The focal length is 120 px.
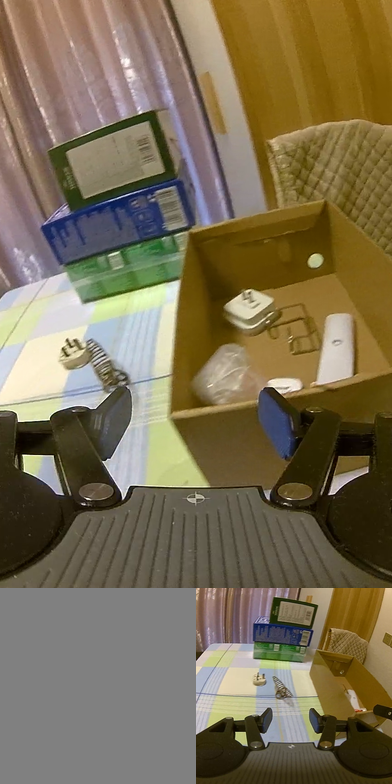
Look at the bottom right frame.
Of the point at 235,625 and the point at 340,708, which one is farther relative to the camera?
the point at 235,625

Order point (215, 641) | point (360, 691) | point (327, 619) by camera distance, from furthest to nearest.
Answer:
1. point (215, 641)
2. point (327, 619)
3. point (360, 691)

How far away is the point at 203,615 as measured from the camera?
0.987 m

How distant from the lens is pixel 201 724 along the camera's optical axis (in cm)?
25.7

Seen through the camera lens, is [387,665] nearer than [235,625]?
Yes

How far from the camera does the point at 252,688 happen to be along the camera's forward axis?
0.419 m

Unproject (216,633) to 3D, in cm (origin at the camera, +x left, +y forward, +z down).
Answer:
(103.3, 122.7, -69.2)

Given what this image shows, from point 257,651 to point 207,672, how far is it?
263 mm

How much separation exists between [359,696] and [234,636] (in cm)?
152.4

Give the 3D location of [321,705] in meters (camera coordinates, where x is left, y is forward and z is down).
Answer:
(-0.100, 0.414, 0.071)

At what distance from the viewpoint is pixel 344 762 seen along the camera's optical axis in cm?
4.5

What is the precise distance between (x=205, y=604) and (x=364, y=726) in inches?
69.30

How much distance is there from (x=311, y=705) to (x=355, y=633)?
75.7 centimetres

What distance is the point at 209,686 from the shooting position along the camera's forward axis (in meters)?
0.373

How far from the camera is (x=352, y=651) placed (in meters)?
0.827

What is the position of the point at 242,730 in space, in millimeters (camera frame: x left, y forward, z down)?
(45, 93, 40)

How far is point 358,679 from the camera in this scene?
0.499 meters

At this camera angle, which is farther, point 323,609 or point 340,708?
point 323,609

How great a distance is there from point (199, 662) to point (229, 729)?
1.959ft

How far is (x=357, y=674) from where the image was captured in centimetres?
50.6

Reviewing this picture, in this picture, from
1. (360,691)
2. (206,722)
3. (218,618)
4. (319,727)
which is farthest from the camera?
(218,618)

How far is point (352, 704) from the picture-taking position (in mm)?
423

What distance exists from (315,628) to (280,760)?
0.959 metres
